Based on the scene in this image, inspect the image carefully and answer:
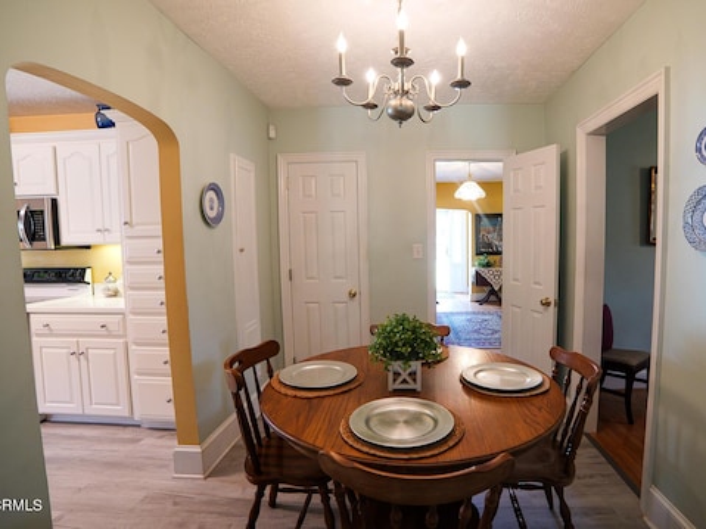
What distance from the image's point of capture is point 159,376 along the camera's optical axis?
276 cm

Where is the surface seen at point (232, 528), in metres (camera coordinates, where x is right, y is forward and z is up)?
(-0.57, 1.86, -1.30)

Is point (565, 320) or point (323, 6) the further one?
point (565, 320)

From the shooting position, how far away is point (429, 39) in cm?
204

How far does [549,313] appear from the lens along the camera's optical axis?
246 centimetres

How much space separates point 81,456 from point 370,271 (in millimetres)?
2361

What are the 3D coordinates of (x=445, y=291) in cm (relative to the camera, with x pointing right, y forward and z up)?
(233, 850, -65)

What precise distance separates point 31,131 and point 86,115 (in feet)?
1.57

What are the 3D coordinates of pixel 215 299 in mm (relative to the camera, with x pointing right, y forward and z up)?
(-863, 2472, -231)

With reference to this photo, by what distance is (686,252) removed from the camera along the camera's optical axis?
1.36m

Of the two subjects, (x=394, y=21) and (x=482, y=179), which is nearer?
(x=394, y=21)

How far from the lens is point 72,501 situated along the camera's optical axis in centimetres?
218

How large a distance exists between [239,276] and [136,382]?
104cm

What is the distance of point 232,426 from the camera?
261 centimetres

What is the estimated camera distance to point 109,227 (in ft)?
10.0

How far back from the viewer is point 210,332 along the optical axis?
240 centimetres

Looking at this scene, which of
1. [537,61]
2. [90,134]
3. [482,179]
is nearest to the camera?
[537,61]

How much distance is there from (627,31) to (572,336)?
192 centimetres

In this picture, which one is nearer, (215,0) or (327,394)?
(327,394)

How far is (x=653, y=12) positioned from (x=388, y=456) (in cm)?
225

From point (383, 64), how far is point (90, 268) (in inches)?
119

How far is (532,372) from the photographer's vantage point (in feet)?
4.99

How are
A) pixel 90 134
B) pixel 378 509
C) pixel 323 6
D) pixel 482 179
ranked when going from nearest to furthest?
1. pixel 378 509
2. pixel 323 6
3. pixel 90 134
4. pixel 482 179
